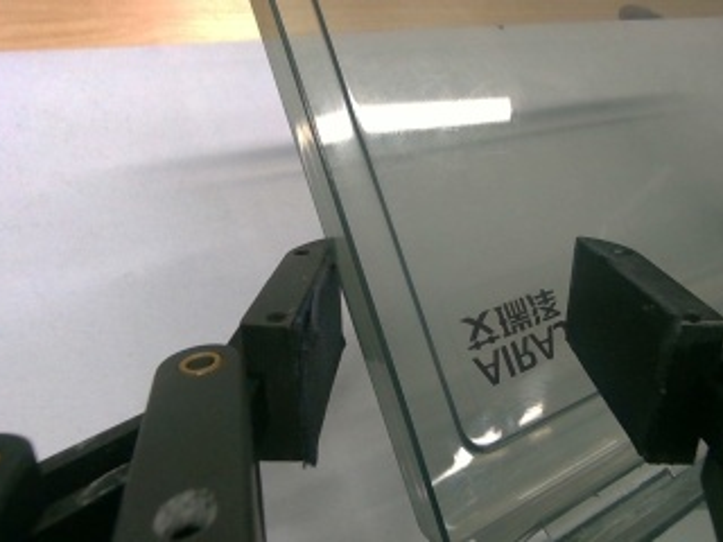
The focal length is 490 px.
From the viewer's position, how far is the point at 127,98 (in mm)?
158

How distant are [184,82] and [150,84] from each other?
0.40 inches

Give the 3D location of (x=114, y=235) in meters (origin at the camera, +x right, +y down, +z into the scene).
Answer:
(-0.064, -0.009, 0.133)

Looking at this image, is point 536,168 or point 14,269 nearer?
point 14,269

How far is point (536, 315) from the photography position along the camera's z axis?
139 mm

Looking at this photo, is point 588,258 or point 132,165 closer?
point 588,258

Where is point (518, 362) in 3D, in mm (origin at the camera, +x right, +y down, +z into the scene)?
(41, 24, 125)

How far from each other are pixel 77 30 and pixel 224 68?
0.233 ft

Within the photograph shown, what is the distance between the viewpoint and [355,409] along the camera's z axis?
0.344ft

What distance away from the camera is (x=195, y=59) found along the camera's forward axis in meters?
0.172

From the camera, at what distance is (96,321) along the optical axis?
0.121 meters

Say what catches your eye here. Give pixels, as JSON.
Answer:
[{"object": "lid", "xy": [606, 170]}]

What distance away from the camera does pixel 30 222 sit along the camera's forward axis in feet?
0.431

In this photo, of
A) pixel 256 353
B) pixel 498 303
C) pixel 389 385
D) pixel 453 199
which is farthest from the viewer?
pixel 453 199

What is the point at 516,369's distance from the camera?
12.3 cm

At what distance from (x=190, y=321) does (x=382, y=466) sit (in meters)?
0.060

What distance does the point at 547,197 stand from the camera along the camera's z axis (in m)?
0.172

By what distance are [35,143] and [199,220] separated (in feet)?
0.167
